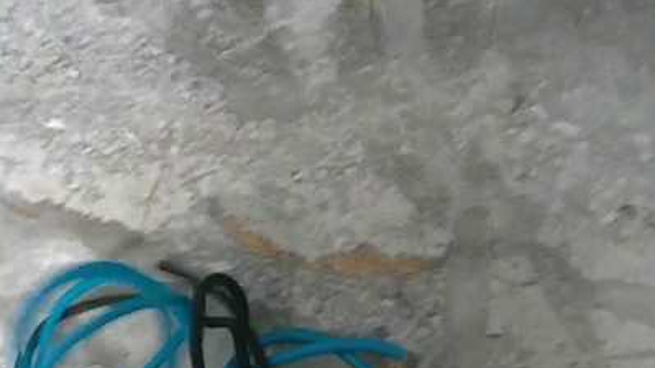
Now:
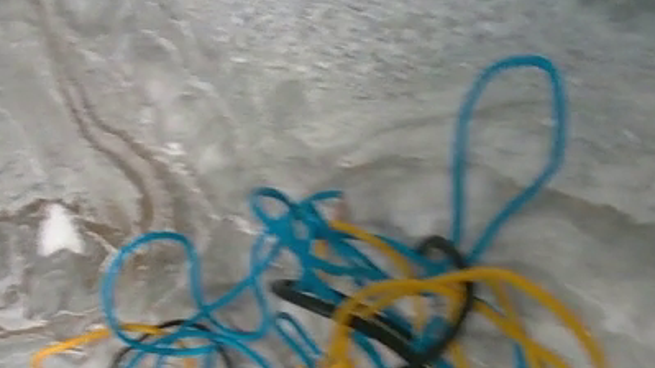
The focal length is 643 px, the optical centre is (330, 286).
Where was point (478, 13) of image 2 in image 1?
out of view
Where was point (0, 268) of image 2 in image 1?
out of view
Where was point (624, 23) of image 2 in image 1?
[113, 5]
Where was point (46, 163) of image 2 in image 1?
out of view
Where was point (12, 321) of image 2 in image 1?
out of view
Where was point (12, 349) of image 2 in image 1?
out of view
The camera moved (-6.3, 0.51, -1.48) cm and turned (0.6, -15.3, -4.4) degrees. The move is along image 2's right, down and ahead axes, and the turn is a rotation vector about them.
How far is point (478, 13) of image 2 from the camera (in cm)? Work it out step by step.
Match in image 1: out of view, so can't triangulate
Estimated depth: about 14.3 cm
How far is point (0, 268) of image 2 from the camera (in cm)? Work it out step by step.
Match in image 1: out of view, so can't triangulate
Estimated depth: about 23.1 cm
